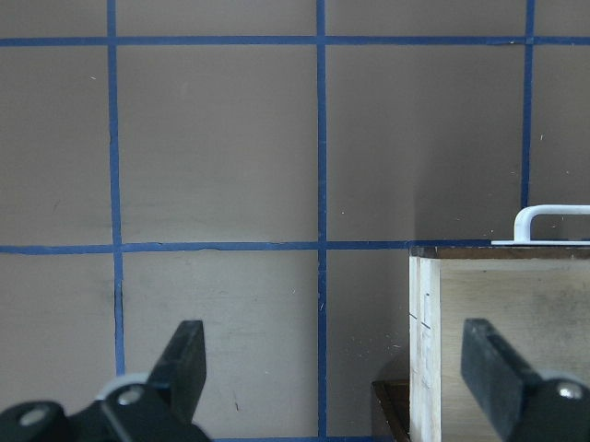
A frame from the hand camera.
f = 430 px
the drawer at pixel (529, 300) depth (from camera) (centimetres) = 39.6
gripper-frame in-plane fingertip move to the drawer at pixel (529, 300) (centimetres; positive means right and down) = [+19.3, +8.3]
